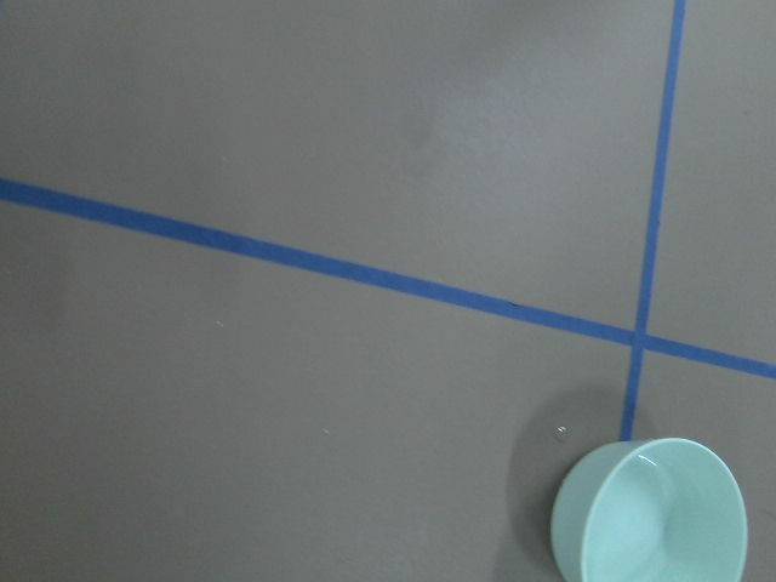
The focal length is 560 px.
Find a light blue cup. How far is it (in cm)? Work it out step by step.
Location: (648, 509)
Edge pixels: (553, 509), (745, 509)
Size in pixels = 745 - 553 = 192 px
Physical size ≈ 11.7 cm
Distance from the camera = focal length · physical size / size in pixels = 560 · 11.7 / 192 = 34.1 cm
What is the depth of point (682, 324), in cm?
38.4
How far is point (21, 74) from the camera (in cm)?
26.5
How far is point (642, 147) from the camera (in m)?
0.38
